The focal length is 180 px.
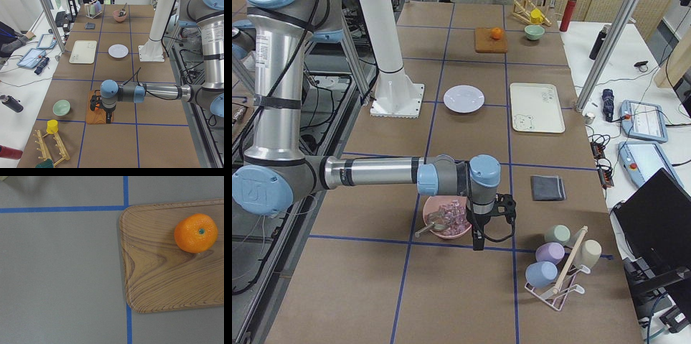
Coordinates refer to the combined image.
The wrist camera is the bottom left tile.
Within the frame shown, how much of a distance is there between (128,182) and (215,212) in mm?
186

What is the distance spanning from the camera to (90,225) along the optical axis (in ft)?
1.23

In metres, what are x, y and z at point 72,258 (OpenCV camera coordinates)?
(-0.081, -0.003, 0.372)

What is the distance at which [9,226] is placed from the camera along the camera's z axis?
375 millimetres

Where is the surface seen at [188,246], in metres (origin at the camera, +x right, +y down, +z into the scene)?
(0.135, -0.023, 0.318)

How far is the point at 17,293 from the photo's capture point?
1.219 feet

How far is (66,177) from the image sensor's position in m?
0.38

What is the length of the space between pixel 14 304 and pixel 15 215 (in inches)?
7.17

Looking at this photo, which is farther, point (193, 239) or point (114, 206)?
point (114, 206)

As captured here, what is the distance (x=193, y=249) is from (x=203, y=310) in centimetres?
13.7

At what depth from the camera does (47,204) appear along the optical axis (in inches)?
14.81

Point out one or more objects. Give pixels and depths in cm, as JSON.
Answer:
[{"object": "orange", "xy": [195, 233], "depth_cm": 30.9}]

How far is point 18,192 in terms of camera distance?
377 millimetres

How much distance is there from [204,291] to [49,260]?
317 mm

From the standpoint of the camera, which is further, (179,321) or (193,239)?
(179,321)

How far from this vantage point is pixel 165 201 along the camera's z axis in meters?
0.37

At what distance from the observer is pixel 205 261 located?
0.36 meters
